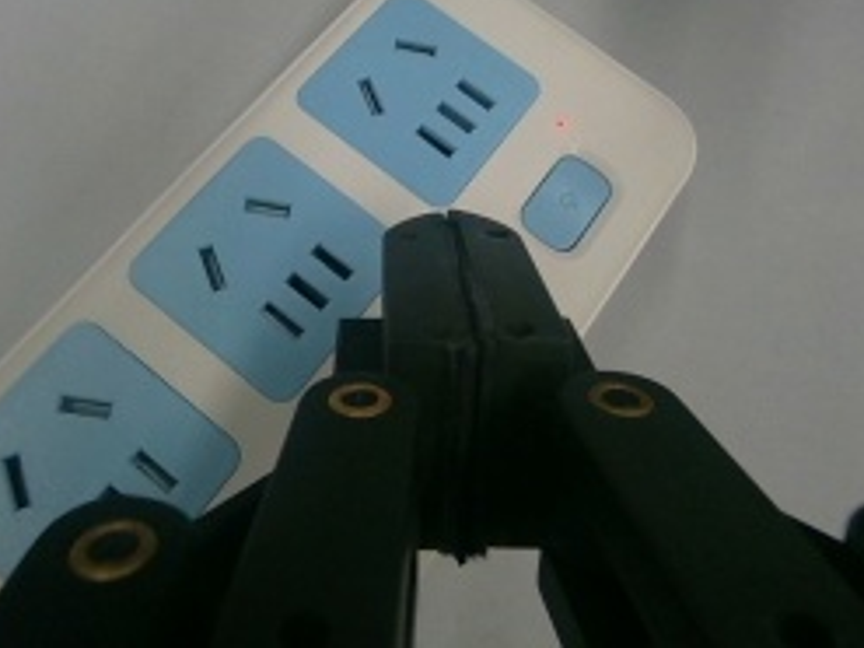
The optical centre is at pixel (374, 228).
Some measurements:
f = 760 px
- What translation vector, in meters, points from the camera to the power strip? Axes: x right, y forward, z up.
= 0.014, 0.138, 0.022
- Write the position of the blue switch relative to the camera as x, y, z, in meters, using the axes x right, y forward, z up.
= 0.035, 0.135, 0.006
